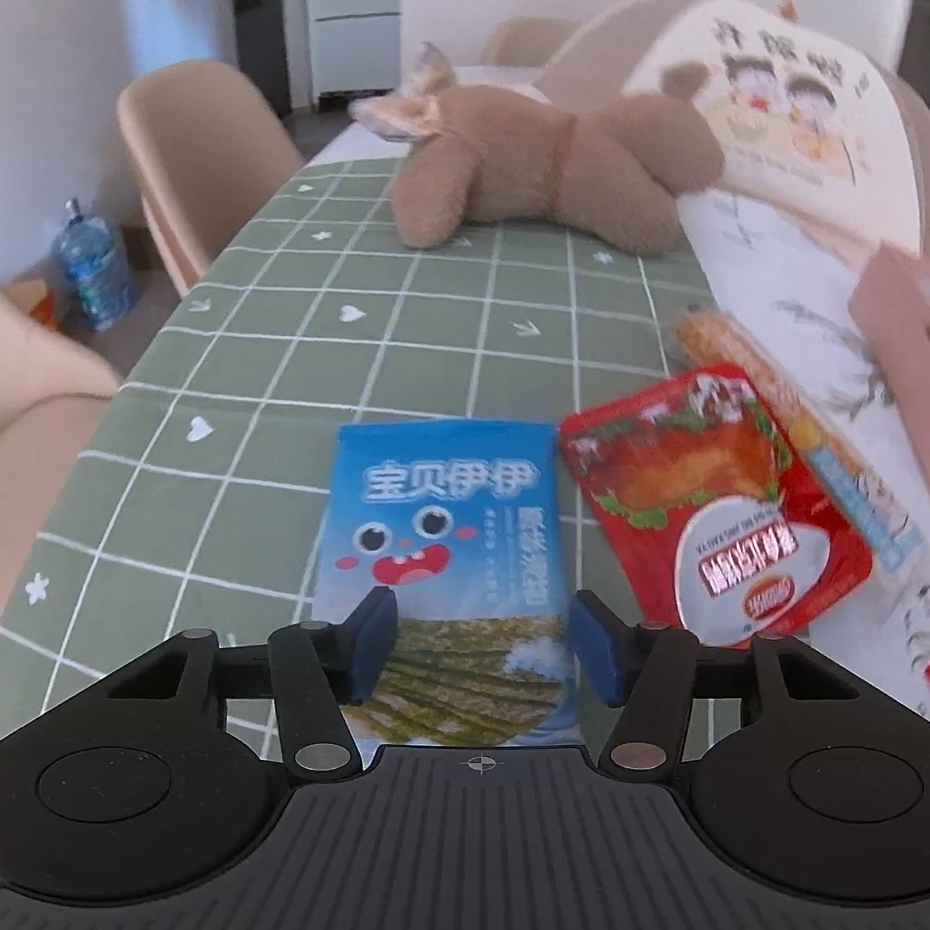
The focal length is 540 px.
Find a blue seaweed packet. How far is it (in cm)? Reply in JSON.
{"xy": [443, 501], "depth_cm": 19.8}
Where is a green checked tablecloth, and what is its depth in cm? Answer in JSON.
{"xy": [262, 357], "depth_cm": 26.8}
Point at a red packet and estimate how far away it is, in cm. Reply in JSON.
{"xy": [706, 516], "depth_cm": 19.3}
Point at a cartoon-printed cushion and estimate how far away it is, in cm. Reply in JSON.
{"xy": [785, 107], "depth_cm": 37.6}
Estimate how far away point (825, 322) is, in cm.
32.4
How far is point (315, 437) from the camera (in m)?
0.23
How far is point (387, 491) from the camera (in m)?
0.20
